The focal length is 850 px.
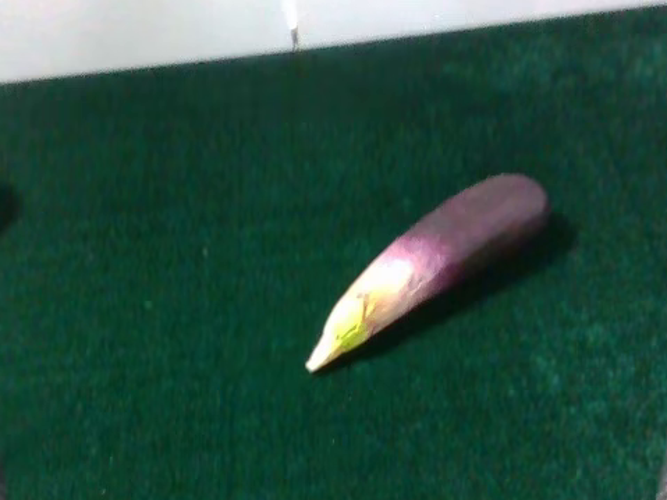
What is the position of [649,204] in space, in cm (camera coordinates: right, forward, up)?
(19.5, 53.4, 2.8)

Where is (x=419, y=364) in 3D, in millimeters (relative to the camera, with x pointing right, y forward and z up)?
(48, 468, -63)

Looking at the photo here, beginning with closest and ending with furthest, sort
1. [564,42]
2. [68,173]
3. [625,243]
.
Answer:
[625,243], [68,173], [564,42]

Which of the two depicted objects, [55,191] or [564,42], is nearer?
[55,191]

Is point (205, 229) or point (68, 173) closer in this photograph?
point (205, 229)

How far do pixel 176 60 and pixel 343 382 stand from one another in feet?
1.12

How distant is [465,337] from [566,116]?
203 mm

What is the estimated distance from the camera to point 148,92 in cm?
65.6

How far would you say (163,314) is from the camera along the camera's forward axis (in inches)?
19.98

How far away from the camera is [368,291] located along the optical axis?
1.529ft

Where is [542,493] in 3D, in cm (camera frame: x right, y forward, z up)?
(10.1, 41.2, -11.8)

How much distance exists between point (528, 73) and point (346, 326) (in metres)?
0.28

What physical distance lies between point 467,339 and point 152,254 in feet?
0.68

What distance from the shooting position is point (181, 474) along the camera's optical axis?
435 mm

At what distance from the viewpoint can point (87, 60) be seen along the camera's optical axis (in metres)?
0.68

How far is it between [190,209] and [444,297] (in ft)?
0.60

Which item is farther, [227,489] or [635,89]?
[635,89]

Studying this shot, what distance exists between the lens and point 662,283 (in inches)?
19.36

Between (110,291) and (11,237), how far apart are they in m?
0.09

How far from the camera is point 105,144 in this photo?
61.9 centimetres

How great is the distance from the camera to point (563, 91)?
614mm

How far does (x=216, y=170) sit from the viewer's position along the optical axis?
59.0cm

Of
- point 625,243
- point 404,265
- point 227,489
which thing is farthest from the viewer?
point 625,243
